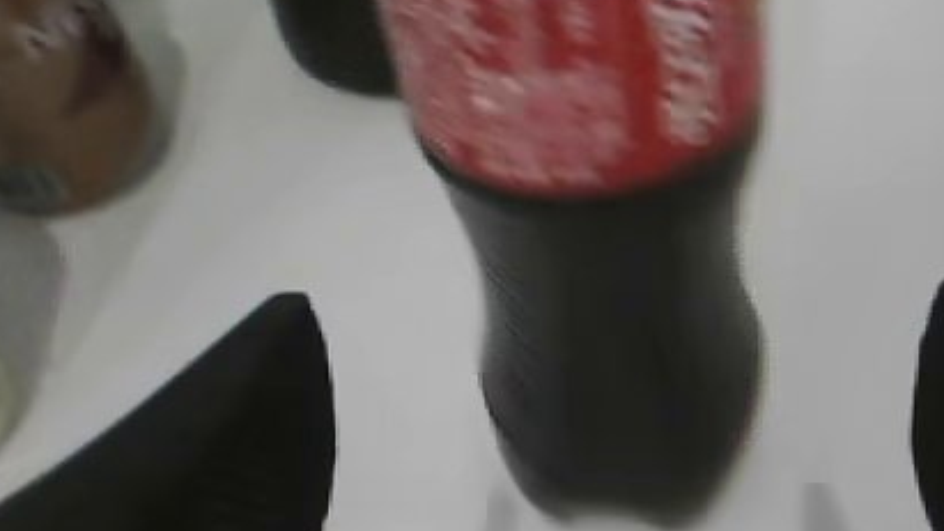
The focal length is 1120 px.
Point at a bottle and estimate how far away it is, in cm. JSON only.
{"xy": [630, 28], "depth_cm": 14.0}
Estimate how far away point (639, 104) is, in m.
0.150
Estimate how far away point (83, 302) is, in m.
0.296
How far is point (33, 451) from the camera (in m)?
0.265
